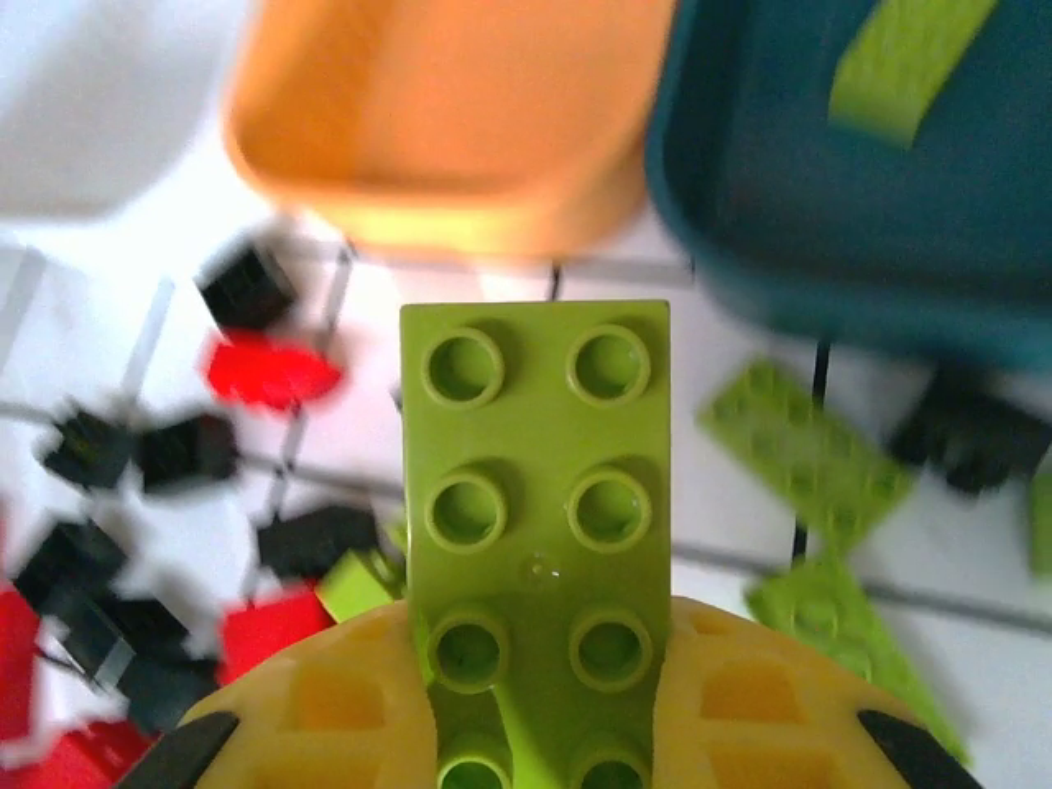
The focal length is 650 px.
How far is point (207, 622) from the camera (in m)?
0.260
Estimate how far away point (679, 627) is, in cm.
7.8
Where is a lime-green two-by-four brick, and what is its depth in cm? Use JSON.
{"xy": [538, 469], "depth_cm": 7.5}
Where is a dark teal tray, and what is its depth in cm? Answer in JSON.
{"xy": [822, 198], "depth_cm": 23.2}
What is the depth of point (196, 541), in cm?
27.2
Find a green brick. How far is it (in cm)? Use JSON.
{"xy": [908, 66], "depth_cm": 21.5}
